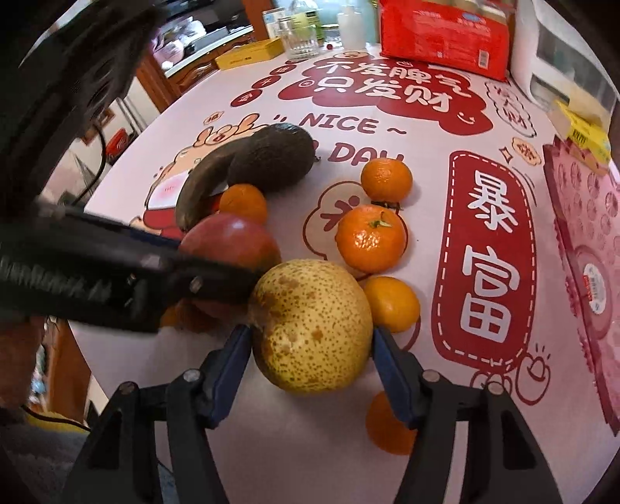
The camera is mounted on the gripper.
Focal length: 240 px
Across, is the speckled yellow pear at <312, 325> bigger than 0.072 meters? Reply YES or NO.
NO

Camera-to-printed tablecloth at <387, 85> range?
0.269 meters

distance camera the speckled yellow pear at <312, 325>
0.092 meters

